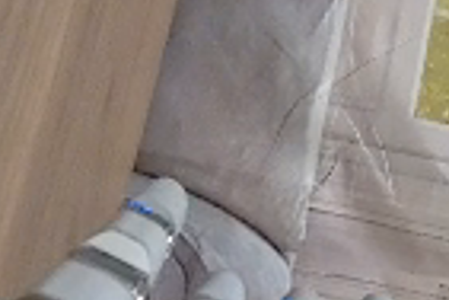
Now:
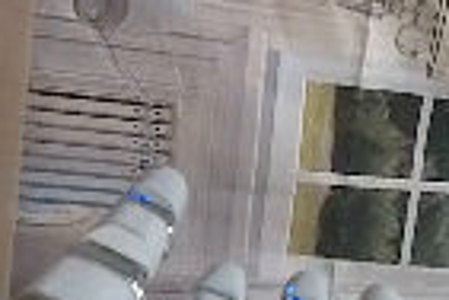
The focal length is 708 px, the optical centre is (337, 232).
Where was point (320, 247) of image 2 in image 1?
out of view
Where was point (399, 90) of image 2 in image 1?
out of view
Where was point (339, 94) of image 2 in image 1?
out of view
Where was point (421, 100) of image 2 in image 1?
out of view
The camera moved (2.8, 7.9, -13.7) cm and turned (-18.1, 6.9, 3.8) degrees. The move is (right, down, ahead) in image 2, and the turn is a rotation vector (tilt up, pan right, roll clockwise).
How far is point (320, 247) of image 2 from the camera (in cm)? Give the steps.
Match in image 1: out of view, so can't triangulate
Depth by eye ≈ 72.6 cm
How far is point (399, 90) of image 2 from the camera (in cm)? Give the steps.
Match in image 1: out of view, so can't triangulate
Depth by eye ≈ 70.1 cm
